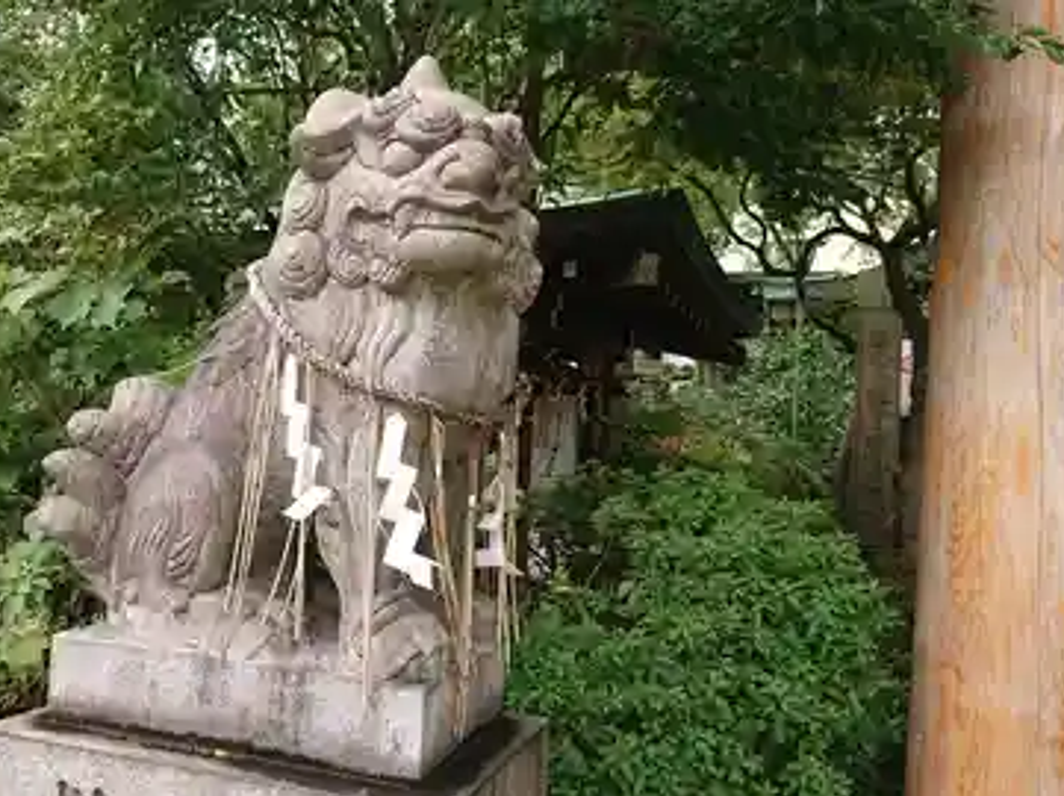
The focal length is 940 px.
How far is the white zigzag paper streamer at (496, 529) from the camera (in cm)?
216.9
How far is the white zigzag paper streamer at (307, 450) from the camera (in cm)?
192.8
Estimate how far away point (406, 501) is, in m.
1.857
